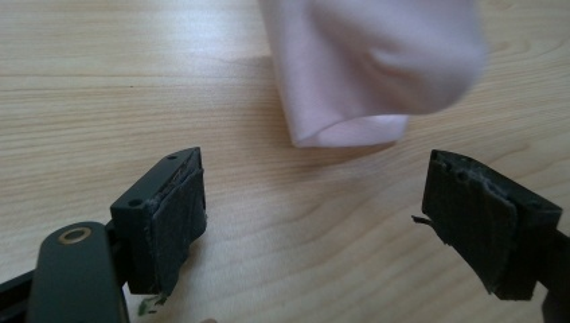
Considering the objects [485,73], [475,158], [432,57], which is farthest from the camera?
[485,73]

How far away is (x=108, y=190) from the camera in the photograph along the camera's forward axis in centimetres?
10.5

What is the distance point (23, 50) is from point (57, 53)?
0.47 inches

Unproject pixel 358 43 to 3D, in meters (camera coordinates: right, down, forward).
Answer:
(0.026, -0.043, 0.105)

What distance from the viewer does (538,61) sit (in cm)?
26.8

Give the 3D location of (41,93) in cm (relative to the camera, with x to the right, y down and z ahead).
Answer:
(-10.0, -2.8, 11.9)

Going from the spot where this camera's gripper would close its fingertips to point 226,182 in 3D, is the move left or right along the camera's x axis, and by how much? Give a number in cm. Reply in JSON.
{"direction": "left", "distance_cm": 3.3}

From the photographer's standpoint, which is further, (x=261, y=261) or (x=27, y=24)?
(x=27, y=24)

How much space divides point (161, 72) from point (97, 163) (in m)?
0.056

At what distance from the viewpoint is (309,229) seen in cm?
11.8

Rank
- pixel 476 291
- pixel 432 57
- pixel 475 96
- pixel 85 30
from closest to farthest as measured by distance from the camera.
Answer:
1. pixel 432 57
2. pixel 476 291
3. pixel 85 30
4. pixel 475 96

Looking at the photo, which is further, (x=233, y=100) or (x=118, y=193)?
(x=233, y=100)

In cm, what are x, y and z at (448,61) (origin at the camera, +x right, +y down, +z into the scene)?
(5.5, -3.4, 9.8)

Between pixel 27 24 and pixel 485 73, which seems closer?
pixel 27 24

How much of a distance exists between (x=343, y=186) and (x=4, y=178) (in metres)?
0.127

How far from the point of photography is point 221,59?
6.18 inches

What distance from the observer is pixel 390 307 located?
10.9cm

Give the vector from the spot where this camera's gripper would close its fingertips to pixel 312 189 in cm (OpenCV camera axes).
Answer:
(0.2, 0.5, 1.5)

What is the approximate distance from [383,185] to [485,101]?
5.03 inches

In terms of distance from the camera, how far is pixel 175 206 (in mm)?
72

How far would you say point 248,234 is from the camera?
110mm

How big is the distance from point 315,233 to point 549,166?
172 mm

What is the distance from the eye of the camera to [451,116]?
7.28 inches

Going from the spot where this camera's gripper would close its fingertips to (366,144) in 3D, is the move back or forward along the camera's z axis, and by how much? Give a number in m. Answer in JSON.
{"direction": "forward", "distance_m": 0.032}

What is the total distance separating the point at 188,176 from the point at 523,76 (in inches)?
11.43

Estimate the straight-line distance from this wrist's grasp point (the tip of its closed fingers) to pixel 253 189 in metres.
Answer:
0.024

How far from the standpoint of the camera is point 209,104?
0.139 m
